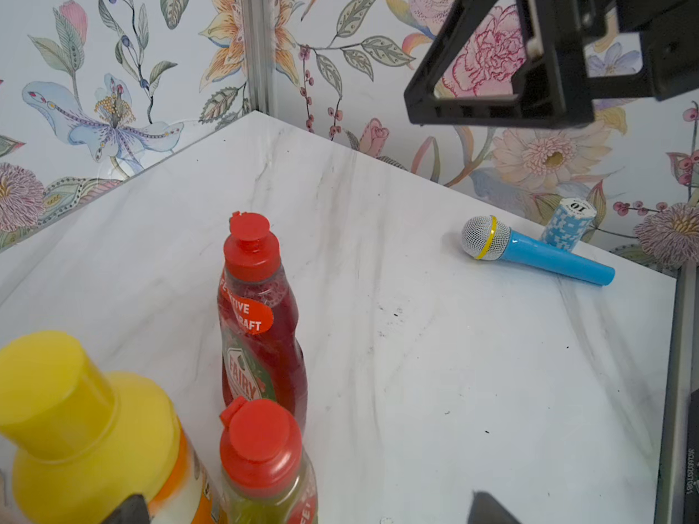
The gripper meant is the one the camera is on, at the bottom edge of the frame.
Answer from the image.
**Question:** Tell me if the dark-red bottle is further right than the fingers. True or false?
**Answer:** False.

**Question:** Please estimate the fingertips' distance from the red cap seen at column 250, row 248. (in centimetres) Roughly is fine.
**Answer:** 13

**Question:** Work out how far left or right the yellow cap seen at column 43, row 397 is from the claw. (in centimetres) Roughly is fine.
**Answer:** left 7

